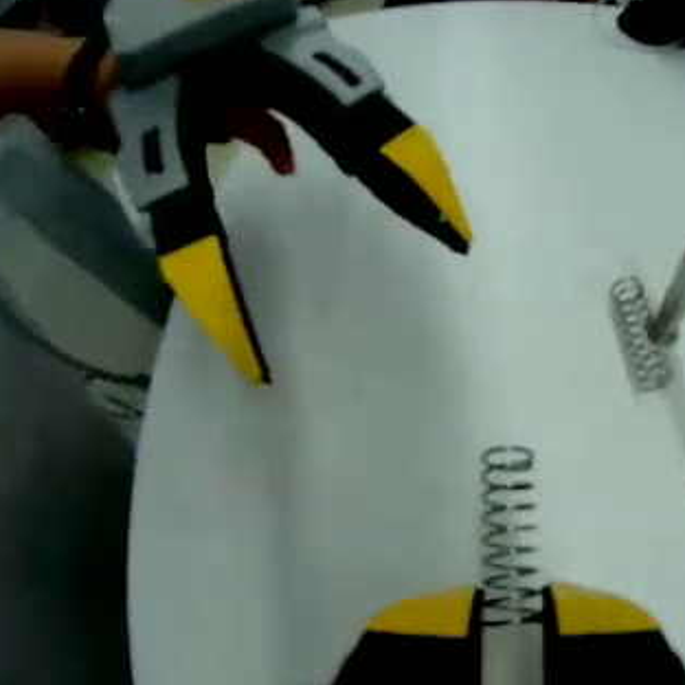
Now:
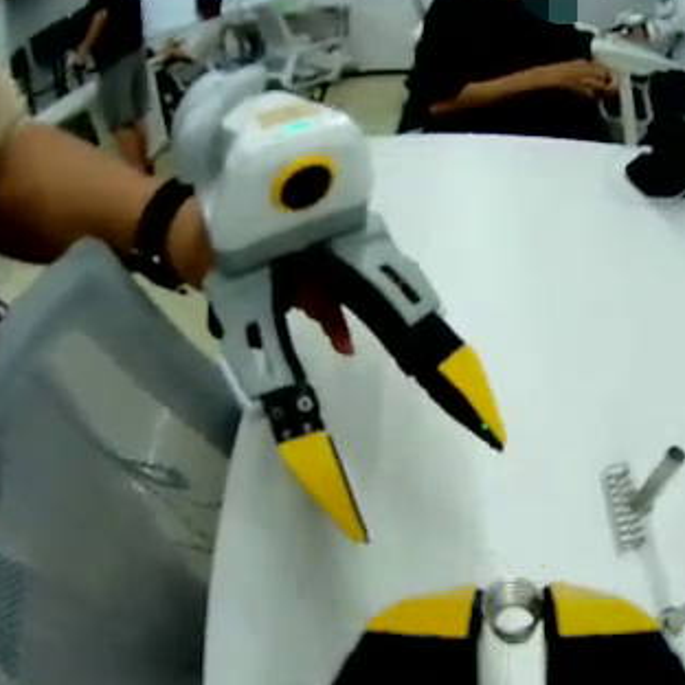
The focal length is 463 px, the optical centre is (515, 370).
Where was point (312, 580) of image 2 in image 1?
[254, 452]
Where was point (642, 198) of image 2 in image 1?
[636, 47]
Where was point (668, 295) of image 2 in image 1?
[676, 127]
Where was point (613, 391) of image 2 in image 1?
[619, 213]
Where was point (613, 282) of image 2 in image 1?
[612, 114]
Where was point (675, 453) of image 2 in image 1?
out of view
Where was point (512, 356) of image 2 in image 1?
[497, 182]
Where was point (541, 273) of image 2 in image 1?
[528, 107]
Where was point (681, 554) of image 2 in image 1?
out of view
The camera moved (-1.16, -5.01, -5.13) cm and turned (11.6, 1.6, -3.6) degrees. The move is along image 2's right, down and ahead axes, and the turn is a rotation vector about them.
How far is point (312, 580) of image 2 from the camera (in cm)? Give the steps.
Match in image 1: (254, 452)
Lens distortion: too large to triangulate
Depth ≈ 21.2 cm
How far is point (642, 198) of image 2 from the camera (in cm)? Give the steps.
Match in image 1: (636, 47)
Lens distortion: too large to triangulate
Depth ≈ 54.9 cm
